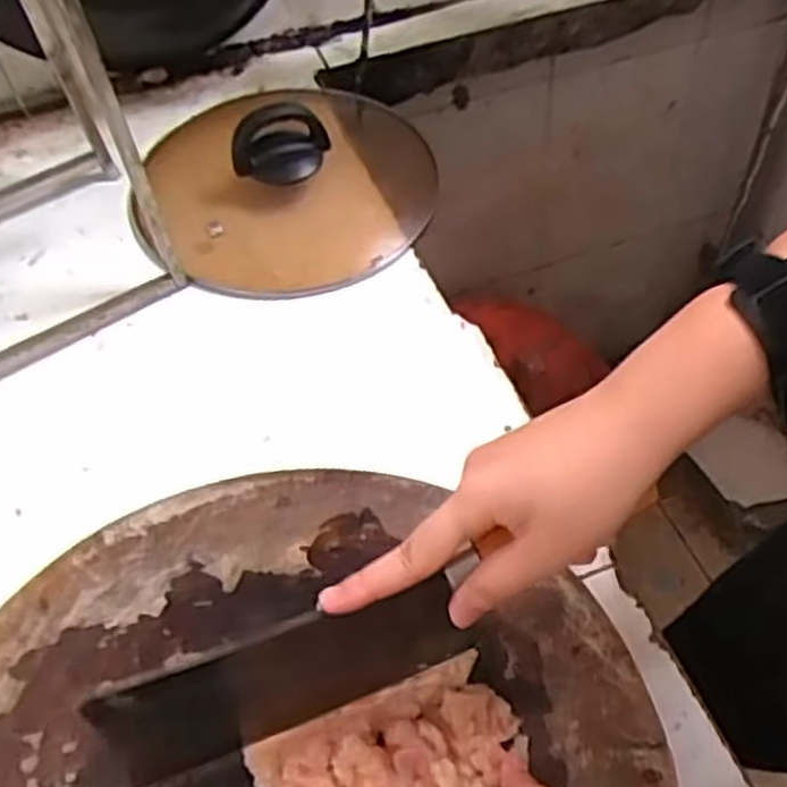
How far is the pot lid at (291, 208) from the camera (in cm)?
70.4
